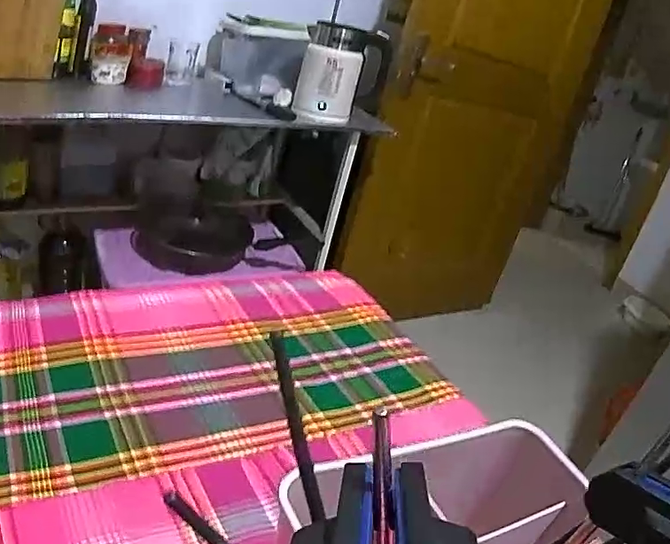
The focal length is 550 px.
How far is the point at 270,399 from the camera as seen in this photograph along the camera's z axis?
0.447m

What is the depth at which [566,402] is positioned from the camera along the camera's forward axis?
5.835 ft

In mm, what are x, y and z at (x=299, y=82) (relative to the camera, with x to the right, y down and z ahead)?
(-93, -464, 1278)

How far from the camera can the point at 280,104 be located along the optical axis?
4.328 ft

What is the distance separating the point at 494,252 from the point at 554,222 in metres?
1.592

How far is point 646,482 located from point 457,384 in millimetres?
1654

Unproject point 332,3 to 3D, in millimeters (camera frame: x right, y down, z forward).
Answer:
(-24, -861, 1590)

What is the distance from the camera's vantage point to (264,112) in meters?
1.255

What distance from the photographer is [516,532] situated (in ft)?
0.762

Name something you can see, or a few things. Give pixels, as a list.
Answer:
- dark chopstick (381, 454)

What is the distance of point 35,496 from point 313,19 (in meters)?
1.599

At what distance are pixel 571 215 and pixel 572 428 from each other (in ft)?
7.515

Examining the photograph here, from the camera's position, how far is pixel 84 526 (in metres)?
0.294

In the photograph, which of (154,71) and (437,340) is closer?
(154,71)

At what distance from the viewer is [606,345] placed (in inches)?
88.30

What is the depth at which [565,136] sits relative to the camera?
10.422 feet

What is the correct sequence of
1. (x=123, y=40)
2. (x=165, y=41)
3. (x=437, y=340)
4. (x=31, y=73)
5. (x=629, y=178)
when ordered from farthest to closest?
(x=629, y=178), (x=437, y=340), (x=165, y=41), (x=123, y=40), (x=31, y=73)
